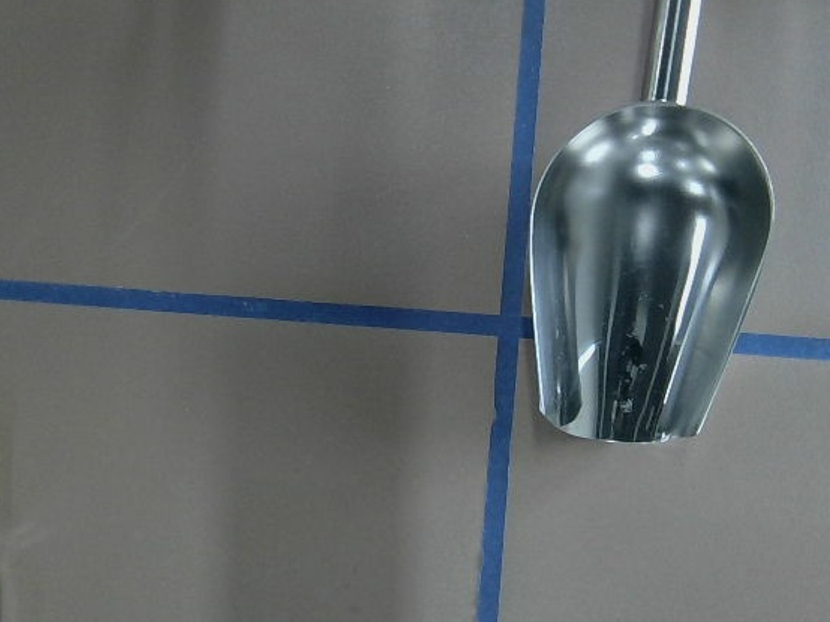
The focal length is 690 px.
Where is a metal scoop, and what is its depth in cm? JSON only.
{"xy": [652, 213], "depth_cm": 28.4}
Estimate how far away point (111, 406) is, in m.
0.34
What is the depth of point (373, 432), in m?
0.33
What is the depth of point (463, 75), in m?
0.33
